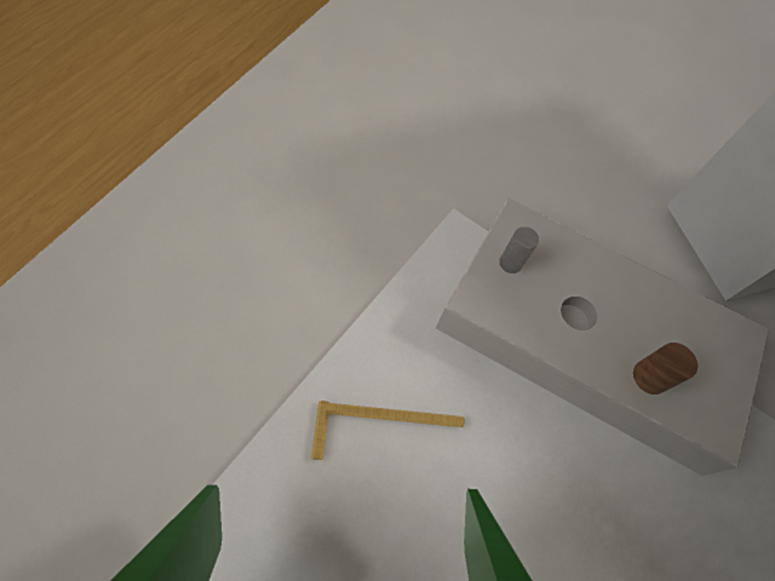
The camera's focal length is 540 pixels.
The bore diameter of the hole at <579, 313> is 1.1 centimetres.
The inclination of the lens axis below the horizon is 63°.
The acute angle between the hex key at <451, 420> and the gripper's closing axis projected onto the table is 4°.
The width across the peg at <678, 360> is 1.1 centimetres.
